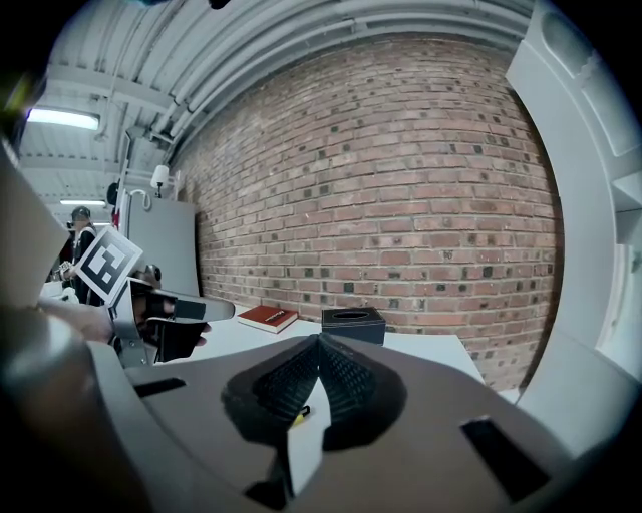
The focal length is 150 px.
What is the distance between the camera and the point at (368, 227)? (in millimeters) 542 mm
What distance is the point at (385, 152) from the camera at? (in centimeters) 48.9 cm
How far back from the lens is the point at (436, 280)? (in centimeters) 45.5 cm
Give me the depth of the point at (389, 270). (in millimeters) 521 mm
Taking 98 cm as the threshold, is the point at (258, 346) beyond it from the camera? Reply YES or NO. NO
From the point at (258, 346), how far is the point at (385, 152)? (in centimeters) 85.0 cm
